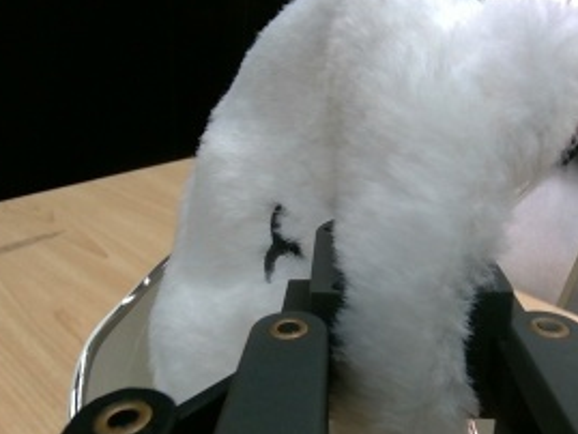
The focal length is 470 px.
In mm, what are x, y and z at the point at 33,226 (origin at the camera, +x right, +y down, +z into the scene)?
(-193, 8, 385)

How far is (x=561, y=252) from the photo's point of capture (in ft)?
6.096

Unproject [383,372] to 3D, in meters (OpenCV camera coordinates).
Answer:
(0.016, 0.026, 0.075)

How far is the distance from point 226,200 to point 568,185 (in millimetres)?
3101

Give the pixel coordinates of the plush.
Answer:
(383, 145)

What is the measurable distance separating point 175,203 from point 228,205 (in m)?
0.334

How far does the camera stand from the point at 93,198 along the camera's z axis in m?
0.436

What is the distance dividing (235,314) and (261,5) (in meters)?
1.327

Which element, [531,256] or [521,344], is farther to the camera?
[531,256]

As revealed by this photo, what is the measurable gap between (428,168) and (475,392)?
0.126ft

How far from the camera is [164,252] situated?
366mm

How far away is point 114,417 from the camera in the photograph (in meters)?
0.060

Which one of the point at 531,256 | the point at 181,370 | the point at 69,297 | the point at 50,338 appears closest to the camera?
the point at 181,370

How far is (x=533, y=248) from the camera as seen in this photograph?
186.1cm

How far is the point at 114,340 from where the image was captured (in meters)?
0.149

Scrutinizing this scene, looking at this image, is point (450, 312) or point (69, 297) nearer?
point (450, 312)

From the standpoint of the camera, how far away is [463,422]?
0.242ft

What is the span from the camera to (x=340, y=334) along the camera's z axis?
0.079m
